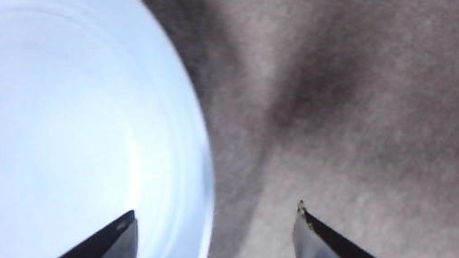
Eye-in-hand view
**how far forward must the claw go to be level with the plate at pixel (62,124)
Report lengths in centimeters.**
Roughly 7.7 cm ahead of the tips.

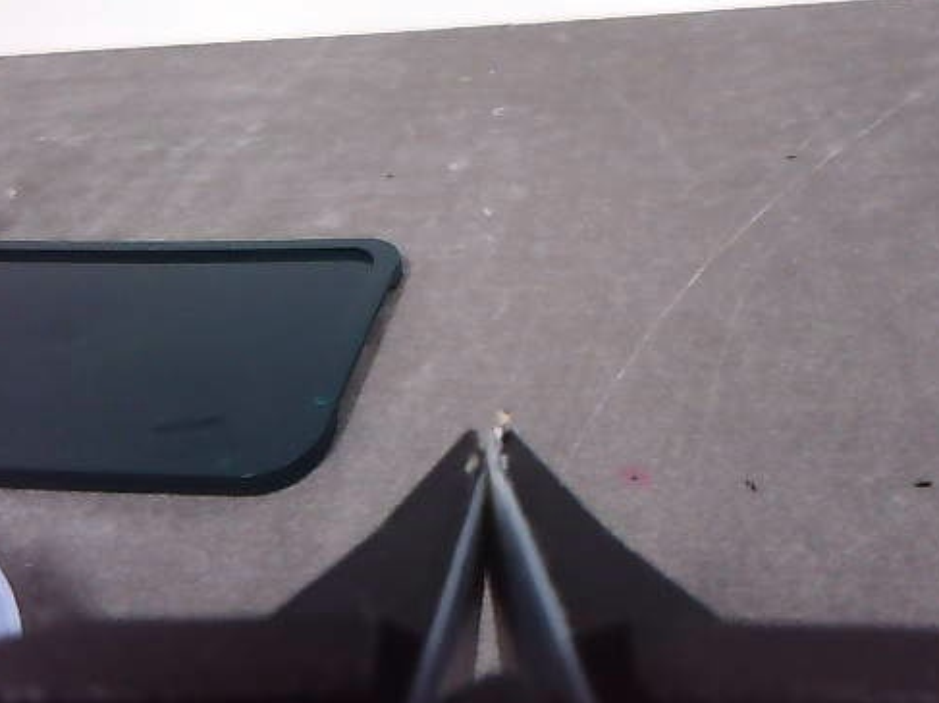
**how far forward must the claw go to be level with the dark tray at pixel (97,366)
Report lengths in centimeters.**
Roughly 22.6 cm ahead of the tips.

